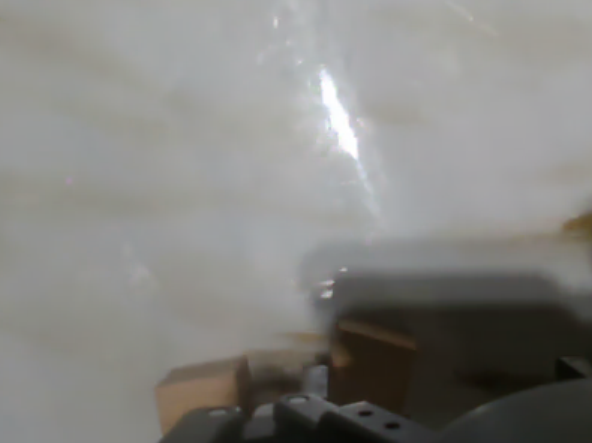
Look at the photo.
1. Point <363, 279> — depth? Answer in centimetres. Round it. Don't use digits.
Twenty-eight centimetres
2. From where this photo was taken, how far away is point <294, 283>? Answer in centimetres. Round it. Don't use digits.
Twenty-eight centimetres
3. camera to point <556, 59> distance pls
Answer in centimetres. Round it. Don't use digits.
Twenty-seven centimetres
4. Say the depth of point <370, 253>. Answer in centimetres. Round it. Don't use digits.
Twenty-eight centimetres
5. From the camera, how far is point <204, 99>? Answer in centimetres. Round it. Don't use digits.
Twenty-eight centimetres
6. Depth of point <95, 367> from the viewer? Answer in centimetres. Round it. Don't use digits.
Twenty-eight centimetres
7. From this vantage point, how far off is point <466, 282>? Answer in centimetres. Round it. Don't use digits.
Twenty-seven centimetres
8. Now find how far point <370, 253> is from point <556, 59>. Answer in centimetres. Round it. Don't use digits.
Eleven centimetres
